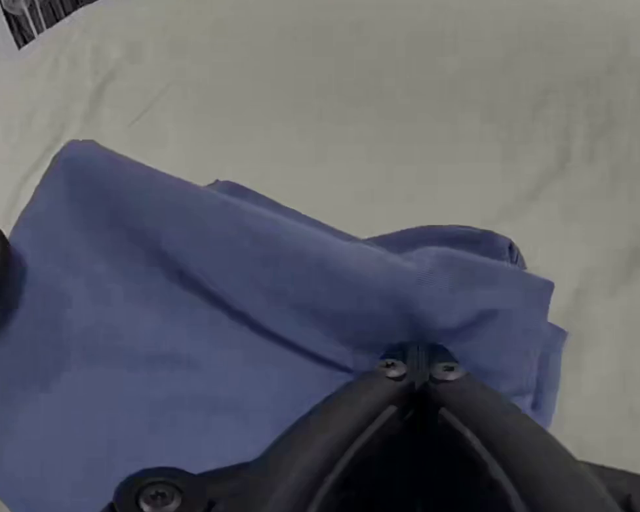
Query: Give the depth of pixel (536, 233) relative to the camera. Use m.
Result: 0.14 m
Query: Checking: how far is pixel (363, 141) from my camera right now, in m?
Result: 0.19 m
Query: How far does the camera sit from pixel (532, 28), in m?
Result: 0.23 m
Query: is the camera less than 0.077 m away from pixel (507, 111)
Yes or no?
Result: No
